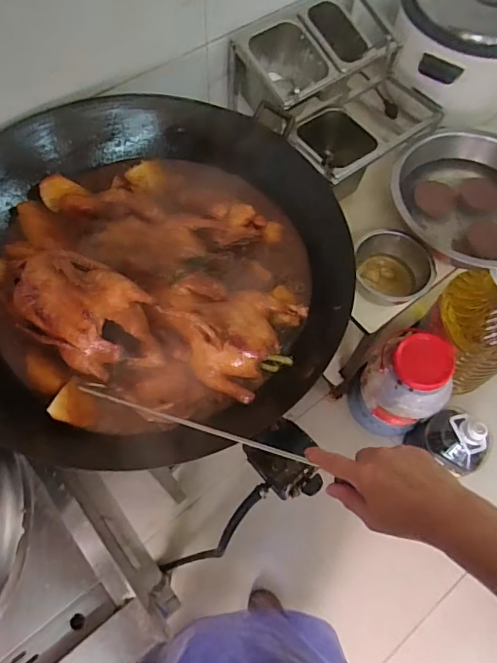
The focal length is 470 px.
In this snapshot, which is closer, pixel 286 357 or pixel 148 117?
pixel 286 357

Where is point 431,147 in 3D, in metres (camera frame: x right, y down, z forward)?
(0.438, -0.439, 1.122)

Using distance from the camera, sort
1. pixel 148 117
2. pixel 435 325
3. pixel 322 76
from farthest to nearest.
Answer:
1. pixel 435 325
2. pixel 322 76
3. pixel 148 117

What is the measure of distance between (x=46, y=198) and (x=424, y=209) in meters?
0.871

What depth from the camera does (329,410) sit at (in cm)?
152.7

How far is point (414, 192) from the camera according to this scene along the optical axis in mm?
1174

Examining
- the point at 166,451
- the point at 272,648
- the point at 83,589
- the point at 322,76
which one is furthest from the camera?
the point at 322,76

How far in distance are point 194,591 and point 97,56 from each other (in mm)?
1278

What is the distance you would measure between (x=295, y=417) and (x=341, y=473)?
1.018 meters

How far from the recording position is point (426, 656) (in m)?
1.207

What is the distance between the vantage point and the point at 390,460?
0.447 metres

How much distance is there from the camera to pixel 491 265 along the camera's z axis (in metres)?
1.111

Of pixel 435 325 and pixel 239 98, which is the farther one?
pixel 435 325

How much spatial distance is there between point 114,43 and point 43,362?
629mm

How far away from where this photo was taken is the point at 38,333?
0.685 metres

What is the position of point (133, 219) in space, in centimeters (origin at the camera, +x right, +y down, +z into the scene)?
(-19.2, -18.6, 78.2)

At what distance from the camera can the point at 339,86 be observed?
47.74 inches

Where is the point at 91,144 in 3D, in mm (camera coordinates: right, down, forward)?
(-287, -343, 861)

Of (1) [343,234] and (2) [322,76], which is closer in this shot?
(1) [343,234]

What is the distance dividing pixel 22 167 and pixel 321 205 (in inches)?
20.68

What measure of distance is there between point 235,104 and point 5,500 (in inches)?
39.03

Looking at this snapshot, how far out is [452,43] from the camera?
1276 mm

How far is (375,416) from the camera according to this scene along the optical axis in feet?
4.456
